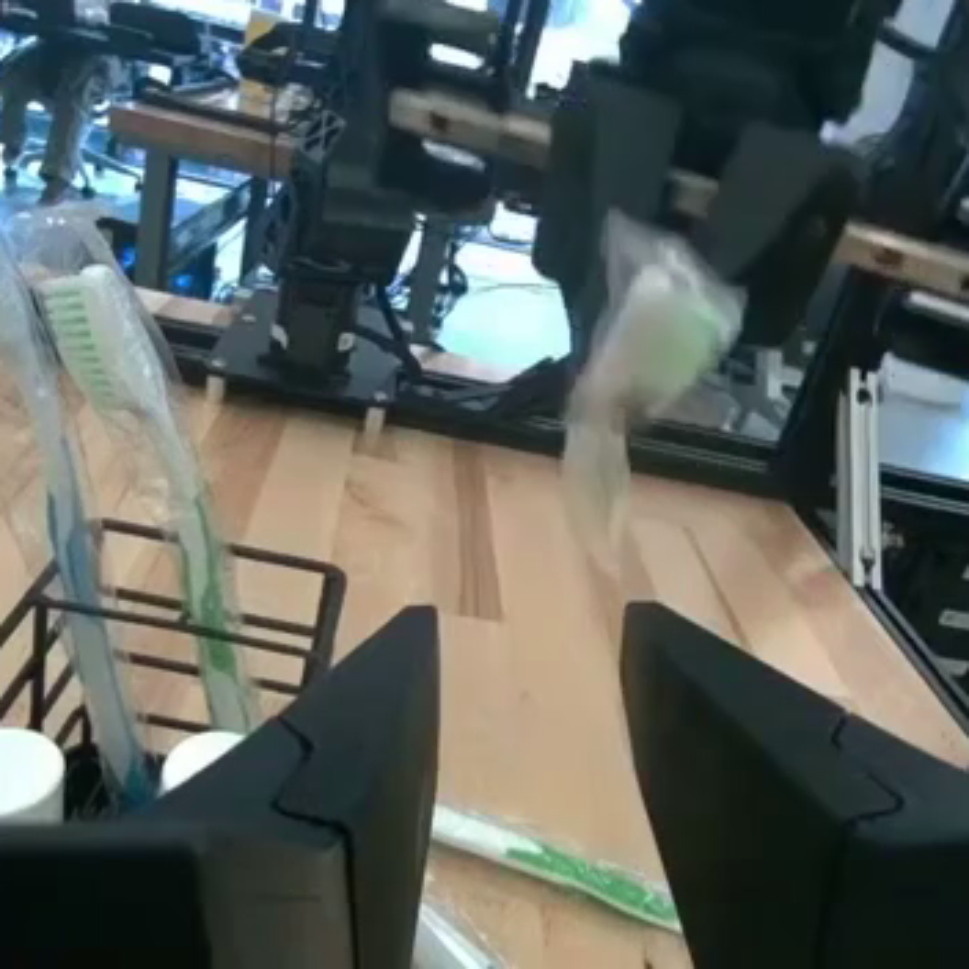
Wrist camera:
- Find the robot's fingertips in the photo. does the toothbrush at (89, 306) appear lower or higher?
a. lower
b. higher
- b. higher
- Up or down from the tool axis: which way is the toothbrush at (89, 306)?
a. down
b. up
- b. up
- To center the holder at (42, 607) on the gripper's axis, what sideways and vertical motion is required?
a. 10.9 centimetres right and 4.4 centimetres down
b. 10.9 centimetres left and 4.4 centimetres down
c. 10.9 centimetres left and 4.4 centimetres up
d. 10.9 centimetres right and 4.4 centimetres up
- b. 10.9 centimetres left and 4.4 centimetres down
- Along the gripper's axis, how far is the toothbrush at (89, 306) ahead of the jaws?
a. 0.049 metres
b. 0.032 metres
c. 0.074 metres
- c. 0.074 metres
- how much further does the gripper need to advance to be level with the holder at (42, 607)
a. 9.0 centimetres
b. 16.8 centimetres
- a. 9.0 centimetres
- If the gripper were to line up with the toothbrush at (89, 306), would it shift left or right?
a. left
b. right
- a. left
